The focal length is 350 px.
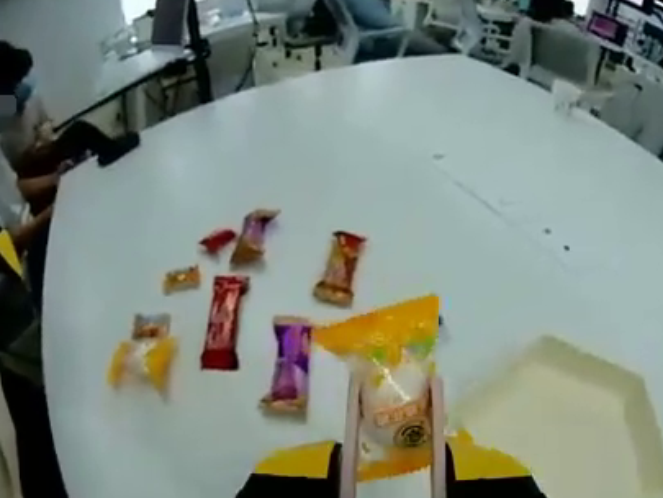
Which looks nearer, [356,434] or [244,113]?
[356,434]

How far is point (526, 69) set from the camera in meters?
1.634

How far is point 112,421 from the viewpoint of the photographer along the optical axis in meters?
0.243

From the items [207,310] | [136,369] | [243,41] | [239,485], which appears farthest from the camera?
[243,41]

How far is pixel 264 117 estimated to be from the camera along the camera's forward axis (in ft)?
2.034

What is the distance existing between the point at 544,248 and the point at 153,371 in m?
0.429

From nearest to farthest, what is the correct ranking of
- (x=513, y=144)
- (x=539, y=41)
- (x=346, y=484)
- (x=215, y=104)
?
(x=346, y=484), (x=513, y=144), (x=215, y=104), (x=539, y=41)

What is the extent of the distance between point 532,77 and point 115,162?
2.067 metres

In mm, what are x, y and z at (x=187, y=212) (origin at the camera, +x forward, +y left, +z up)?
(432, 192, 51)

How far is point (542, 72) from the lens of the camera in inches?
61.29

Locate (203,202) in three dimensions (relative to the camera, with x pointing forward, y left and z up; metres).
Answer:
(0.443, 0.173, 0.064)

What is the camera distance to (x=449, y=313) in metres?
0.302

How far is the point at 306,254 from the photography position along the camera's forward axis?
36.3 centimetres

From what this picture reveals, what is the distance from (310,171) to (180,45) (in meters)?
0.593

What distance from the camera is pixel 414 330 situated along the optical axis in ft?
0.401

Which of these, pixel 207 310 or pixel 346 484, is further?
pixel 207 310

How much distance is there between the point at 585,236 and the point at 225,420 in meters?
0.460

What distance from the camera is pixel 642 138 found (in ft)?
4.830

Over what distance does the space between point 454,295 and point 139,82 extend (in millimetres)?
829

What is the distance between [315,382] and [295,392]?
23mm

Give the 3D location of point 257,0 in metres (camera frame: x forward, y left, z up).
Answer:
(3.192, 0.977, 2.844)

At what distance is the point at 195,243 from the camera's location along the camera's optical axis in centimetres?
38.9

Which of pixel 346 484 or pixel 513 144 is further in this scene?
pixel 513 144
